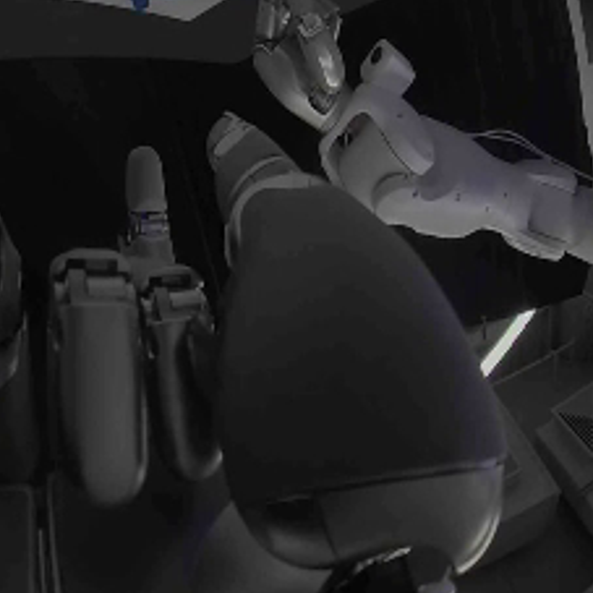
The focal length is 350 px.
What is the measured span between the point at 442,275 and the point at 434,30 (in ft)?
2.505

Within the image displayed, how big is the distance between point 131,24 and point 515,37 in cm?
140.2

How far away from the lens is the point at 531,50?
1092 millimetres

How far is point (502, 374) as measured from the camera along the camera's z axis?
9.299 ft

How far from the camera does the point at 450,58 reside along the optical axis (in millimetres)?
1141

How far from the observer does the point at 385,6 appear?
108.1 centimetres

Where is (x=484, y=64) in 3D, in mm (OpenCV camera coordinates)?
(751, -664, 1135)

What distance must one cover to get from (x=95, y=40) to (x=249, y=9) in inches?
9.83

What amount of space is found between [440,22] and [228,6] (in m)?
1.046

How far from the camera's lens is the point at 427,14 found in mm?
1095

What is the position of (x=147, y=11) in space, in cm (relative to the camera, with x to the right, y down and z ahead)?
(-17.3, -27.5, 33.5)

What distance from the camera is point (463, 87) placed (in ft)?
3.834

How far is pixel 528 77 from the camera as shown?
1123mm

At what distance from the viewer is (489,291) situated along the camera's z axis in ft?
4.638

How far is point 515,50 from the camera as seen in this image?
1.103m

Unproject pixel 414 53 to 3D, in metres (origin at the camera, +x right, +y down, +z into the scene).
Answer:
(0.460, -0.686, 1.134)

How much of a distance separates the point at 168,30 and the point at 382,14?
987 millimetres
